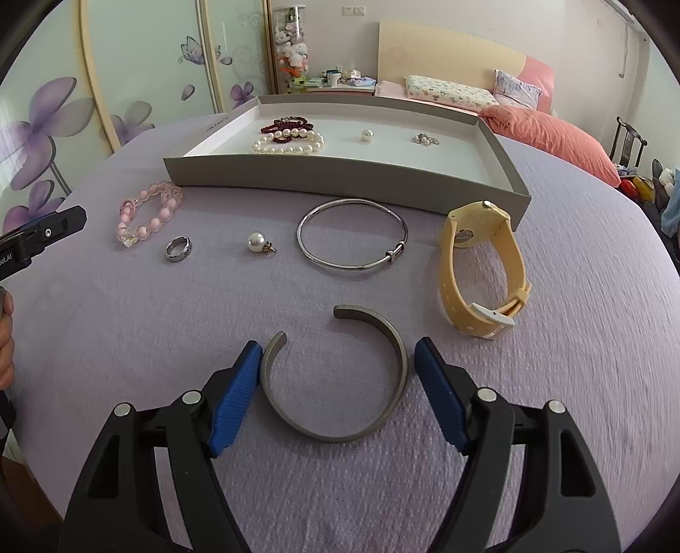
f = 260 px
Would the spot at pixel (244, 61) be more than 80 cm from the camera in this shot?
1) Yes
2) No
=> 1)
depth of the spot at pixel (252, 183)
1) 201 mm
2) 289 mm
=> 1)
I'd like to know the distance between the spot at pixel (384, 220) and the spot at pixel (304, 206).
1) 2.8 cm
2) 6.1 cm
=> 2)
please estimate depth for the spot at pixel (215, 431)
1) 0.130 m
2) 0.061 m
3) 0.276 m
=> 2)
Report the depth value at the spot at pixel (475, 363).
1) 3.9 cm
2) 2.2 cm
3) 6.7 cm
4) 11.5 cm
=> 4)
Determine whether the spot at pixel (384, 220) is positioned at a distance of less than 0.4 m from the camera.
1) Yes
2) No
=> 1)
